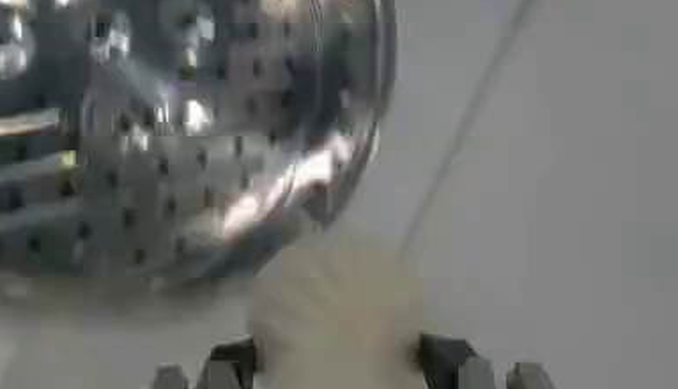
Which is closer to where the photo was taken from, point (84,175) or point (551,168)? Tell me briefly.
=> Closer: point (84,175)
From the camera's viewpoint, is point (25,22) closer in than point (82,326)?
=> yep
Point (169,313) — depth, in mm? Tell me briefly.
=> Somewhere near 467 millimetres.
What is the depth value of point (200,98), in mm? Tell me briefly.
=> Roughly 333 millimetres.
point (500,305) further than 310 millimetres from cam
=> yep
Work out how far point (25,22) is from point (200,98). [mm] Tell me briefly.
=> ~97 millimetres
How much is the distance from point (169,313) to point (84,175), in mm? Tell me briefly.
=> I get 198 millimetres.
